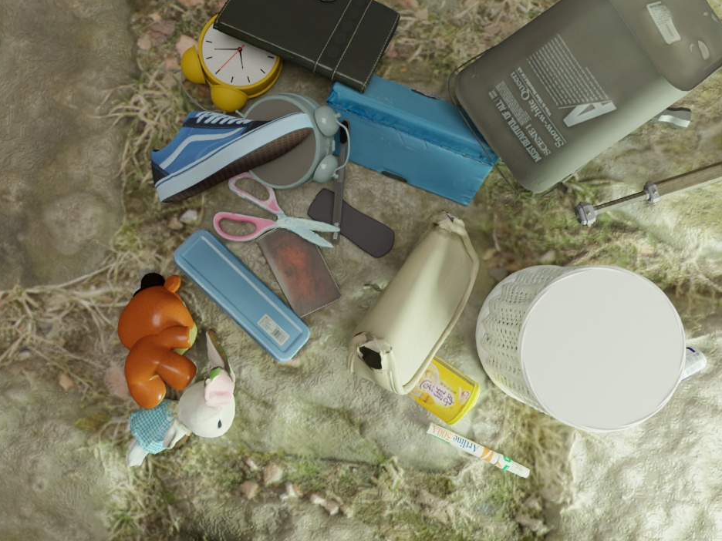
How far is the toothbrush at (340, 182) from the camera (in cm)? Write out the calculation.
Opposite edges: (346, 120), (334, 243)
Real size across the view ≈ 16.2 cm
Size in pixels = √((346 − 334)² + (243 − 120)²) = 124 px
Focal length ≈ 710 px
Depth = focal length × real size ÷ size in pixels = 710 × 16.2 ÷ 124 = 92.8 cm
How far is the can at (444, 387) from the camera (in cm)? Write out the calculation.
Opposite edges: (422, 375), (471, 408)
Real size across the view ≈ 7.7 cm
Size in pixels = √((471 − 422)² + (408 − 375)²) = 59 px
Depth = focal length × real size ÷ size in pixels = 710 × 7.7 ÷ 59 = 92.7 cm
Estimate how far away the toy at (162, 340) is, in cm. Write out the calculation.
Opposite edges: (143, 276), (164, 398)
Real size across the view ≈ 15.8 cm
Size in pixels = √((164 − 143)² + (398 − 276)²) = 124 px
Depth = focal length × real size ÷ size in pixels = 710 × 15.8 ÷ 124 = 90.5 cm
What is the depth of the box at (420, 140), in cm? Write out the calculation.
Opposite edges: (326, 102), (492, 167)
Real size across the view ≈ 23.8 cm
Size in pixels = √((492 − 326)² + (167 − 102)²) = 178 px
Depth = focal length × real size ÷ size in pixels = 710 × 23.8 ÷ 178 = 94.9 cm
